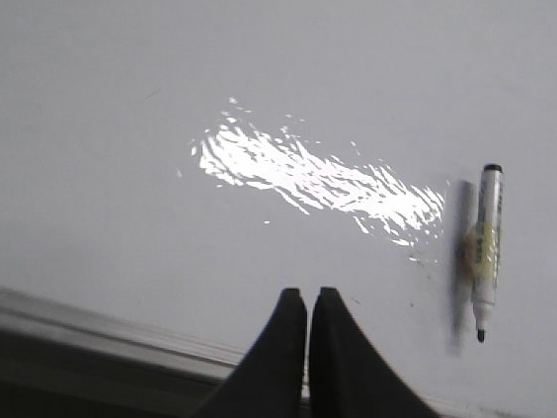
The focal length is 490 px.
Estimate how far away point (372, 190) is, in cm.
34.4
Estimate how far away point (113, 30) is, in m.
0.300
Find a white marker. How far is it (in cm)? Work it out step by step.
Location: (484, 266)
Opposite edges: (478, 337), (495, 164)
Apparent size = sqrt((495 - 478)^2 + (337 - 164)^2) = 174 px
Actual size: about 12.5 cm
Depth = focal length * actual size / apparent size = 490 * 12.5 / 174 = 35.2 cm
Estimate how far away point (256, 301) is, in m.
0.289
